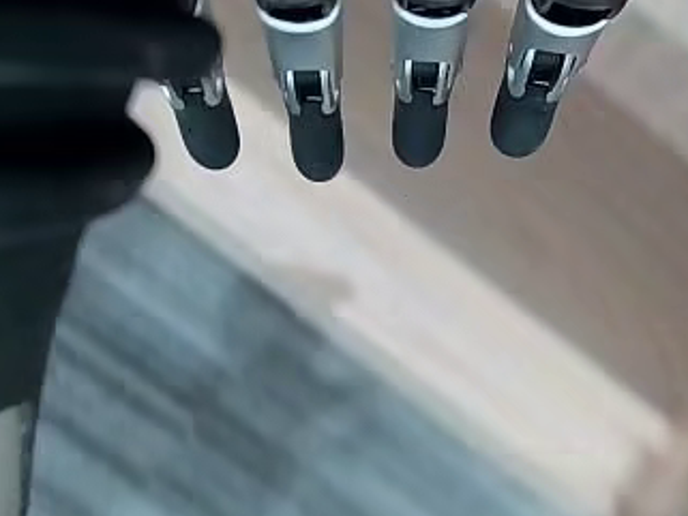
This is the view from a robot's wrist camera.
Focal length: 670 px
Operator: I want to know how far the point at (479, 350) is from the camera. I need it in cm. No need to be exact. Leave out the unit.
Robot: 56
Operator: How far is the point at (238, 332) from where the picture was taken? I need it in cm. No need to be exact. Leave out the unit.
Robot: 58
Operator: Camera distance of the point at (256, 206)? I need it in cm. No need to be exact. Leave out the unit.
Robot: 55
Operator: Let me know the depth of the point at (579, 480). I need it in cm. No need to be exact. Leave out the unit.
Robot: 55
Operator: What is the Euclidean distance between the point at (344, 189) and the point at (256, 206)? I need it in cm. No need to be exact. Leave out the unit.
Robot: 8
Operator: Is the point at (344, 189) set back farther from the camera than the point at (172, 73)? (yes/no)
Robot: yes
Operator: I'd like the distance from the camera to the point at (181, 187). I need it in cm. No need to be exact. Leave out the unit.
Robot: 54
